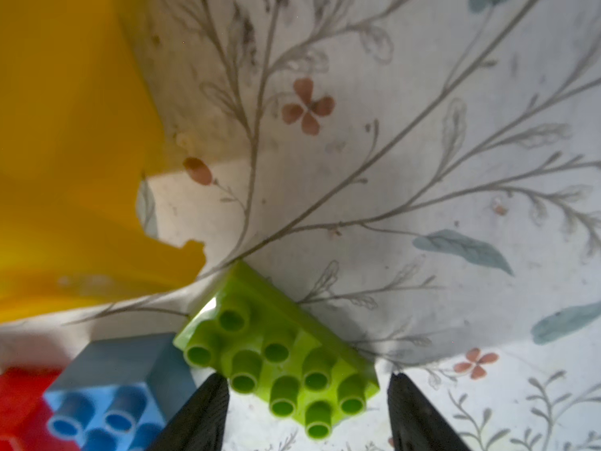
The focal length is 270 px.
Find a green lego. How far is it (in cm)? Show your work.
Location: (249, 334)
Opposite edges: (204, 303), (348, 416)
Span in the image = sqrt((348 - 204)**2 + (416 - 303)**2) = 183 px
Physical span ~ 5.8 cm
Distance = focal length * physical span / span in the image = 270 * 5.8 / 183 = 8.6 cm
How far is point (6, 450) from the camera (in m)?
0.085
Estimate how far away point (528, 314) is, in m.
0.093
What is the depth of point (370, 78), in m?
0.066
